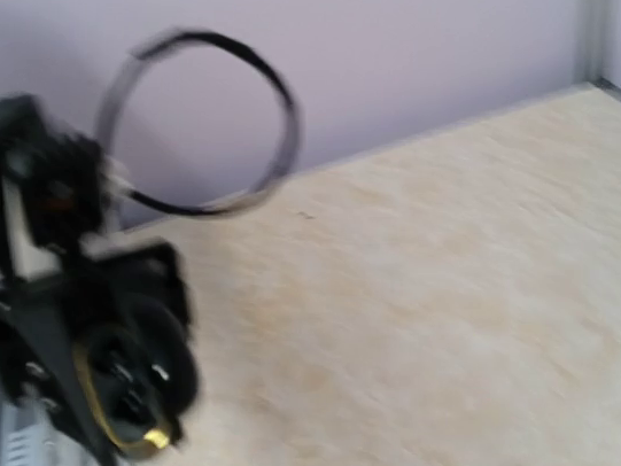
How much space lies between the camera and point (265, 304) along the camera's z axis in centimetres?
58.8

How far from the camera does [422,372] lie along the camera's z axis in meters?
0.488

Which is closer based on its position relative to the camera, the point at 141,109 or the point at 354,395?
the point at 354,395

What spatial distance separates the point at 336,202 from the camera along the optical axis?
2.287 feet

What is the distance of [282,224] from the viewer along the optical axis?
0.684 metres

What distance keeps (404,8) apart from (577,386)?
509 millimetres

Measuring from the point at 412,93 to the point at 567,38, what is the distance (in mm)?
268

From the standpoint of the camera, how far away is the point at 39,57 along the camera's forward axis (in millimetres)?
623

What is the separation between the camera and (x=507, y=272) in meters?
0.556

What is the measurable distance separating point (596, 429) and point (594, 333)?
0.320ft

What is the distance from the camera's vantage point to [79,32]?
0.621 metres

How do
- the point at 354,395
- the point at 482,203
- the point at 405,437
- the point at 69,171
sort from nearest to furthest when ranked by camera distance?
the point at 69,171 → the point at 405,437 → the point at 354,395 → the point at 482,203

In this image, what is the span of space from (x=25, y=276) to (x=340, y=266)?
386 millimetres

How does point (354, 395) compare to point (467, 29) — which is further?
point (467, 29)

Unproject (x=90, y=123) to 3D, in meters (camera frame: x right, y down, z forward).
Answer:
(-0.271, -0.134, 0.688)

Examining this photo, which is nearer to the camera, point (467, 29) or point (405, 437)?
point (405, 437)

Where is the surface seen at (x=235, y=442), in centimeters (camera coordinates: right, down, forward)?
(-6.2, 17.3, 46.8)

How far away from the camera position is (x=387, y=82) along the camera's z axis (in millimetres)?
777

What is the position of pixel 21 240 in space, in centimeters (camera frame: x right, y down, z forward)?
(-13.4, 0.4, 25.5)

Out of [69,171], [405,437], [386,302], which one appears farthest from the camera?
[386,302]

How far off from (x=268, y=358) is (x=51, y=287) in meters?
0.303

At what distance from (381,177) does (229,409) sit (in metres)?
0.353

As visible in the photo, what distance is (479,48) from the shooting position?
787 millimetres
